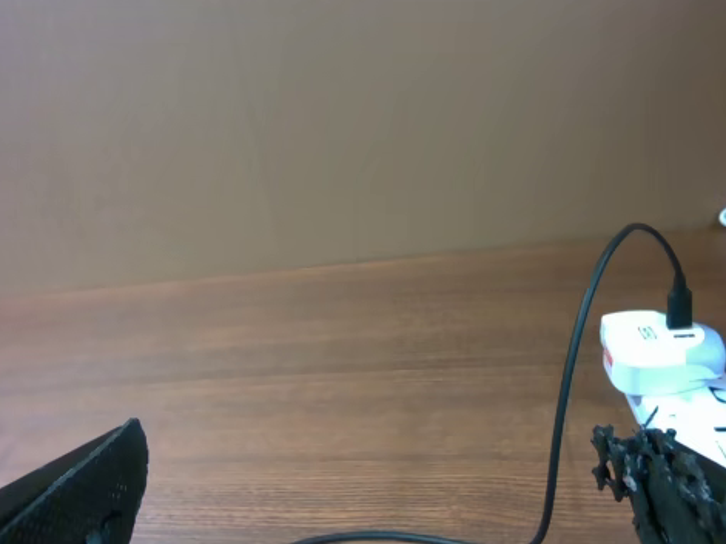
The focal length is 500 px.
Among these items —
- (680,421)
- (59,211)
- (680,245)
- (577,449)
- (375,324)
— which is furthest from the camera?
(59,211)

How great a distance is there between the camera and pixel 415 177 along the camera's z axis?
593mm

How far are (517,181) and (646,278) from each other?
0.179m

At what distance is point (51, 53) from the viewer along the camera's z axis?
0.586 m

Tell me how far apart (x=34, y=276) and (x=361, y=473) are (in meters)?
0.629

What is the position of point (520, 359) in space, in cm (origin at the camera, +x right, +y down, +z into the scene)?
(13.1, 7.3, 40.9)

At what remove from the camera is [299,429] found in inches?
15.14

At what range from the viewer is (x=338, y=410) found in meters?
0.395

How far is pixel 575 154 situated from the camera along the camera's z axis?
0.556 meters

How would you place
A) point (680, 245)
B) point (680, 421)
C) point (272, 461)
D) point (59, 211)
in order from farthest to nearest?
point (59, 211) → point (680, 245) → point (272, 461) → point (680, 421)

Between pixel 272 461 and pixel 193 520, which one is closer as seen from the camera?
pixel 193 520

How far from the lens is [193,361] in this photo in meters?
0.499

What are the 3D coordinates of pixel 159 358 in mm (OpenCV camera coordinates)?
(-205, 88, 517)

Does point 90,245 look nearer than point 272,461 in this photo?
No

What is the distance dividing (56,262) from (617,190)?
746 millimetres

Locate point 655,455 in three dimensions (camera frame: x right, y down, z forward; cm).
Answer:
(5.0, 3.2, 8.3)

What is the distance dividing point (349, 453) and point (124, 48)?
0.509 metres

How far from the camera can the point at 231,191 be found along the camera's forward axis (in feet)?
2.078

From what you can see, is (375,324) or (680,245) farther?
(680,245)

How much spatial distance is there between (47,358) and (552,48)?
2.096 ft

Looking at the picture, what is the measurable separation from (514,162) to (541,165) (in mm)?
32

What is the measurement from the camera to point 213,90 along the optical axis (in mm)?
579

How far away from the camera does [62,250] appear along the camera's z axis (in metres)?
0.707
